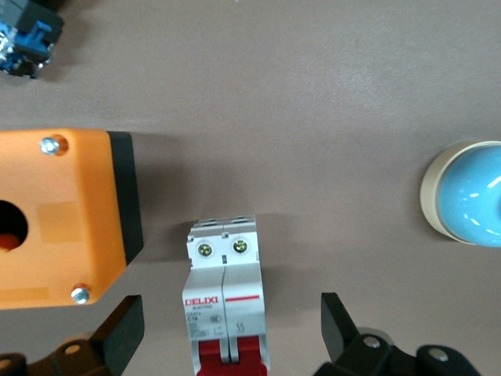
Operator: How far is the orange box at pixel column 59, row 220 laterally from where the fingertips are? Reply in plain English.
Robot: The arm's lateral step to align the jaws with the orange box at pixel column 59, row 220 is 7.0 cm left.
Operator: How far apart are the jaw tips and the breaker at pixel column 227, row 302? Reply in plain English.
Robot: From the end effector fingertips to the breaker at pixel column 227, row 302 it is 3.3 cm.
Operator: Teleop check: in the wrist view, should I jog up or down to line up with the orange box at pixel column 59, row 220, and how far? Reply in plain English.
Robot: In the wrist camera image, the vertical offset of the orange box at pixel column 59, row 220 from the gripper's pointing line is 5.1 cm up.
